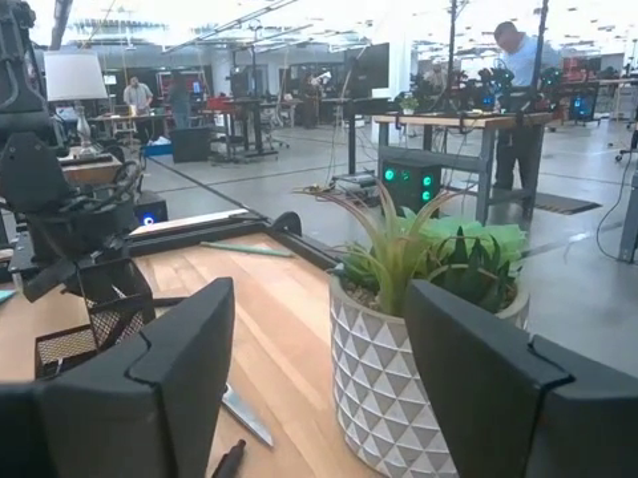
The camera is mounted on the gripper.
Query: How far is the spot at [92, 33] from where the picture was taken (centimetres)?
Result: About 427.5 centimetres from the camera.
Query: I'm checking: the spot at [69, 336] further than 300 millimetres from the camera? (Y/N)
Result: Y
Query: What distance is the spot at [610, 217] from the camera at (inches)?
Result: I'd estimate 134.5 inches.
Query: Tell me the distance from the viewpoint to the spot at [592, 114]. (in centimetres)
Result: Looks like 473.4 centimetres.
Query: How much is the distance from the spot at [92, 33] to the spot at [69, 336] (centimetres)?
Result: My estimate is 493.8 centimetres.
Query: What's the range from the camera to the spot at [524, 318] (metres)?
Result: The camera is 0.265 metres from the spot at [524, 318].
